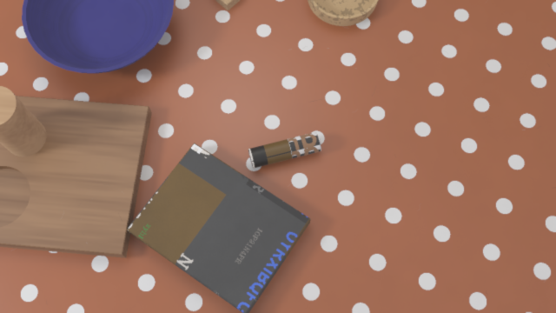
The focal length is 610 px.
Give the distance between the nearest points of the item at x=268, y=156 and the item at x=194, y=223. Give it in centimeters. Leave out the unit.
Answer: 0.9
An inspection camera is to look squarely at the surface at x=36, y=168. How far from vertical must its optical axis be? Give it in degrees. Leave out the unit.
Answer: 0
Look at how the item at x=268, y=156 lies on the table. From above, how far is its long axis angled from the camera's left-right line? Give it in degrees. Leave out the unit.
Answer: 15
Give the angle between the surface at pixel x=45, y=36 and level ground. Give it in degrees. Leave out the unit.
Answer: 50
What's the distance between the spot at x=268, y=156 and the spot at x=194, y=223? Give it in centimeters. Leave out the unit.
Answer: 6.8
